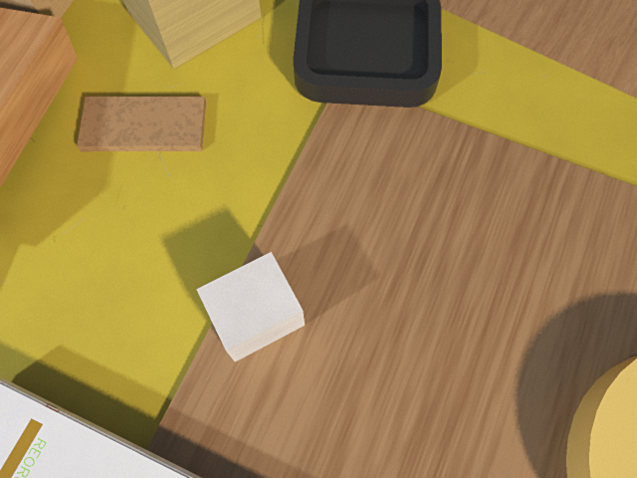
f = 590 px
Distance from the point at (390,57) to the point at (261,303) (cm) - 16.1 cm
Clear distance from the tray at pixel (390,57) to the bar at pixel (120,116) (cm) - 5.0 cm
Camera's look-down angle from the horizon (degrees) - 68°
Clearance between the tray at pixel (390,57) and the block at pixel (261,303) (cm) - 10.0 cm
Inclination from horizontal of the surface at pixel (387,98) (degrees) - 90°
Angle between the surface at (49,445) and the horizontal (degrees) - 0°
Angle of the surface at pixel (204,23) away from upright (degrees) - 0°
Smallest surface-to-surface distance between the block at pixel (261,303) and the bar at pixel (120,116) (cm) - 8.1 cm
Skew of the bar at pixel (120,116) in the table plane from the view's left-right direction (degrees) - 0°
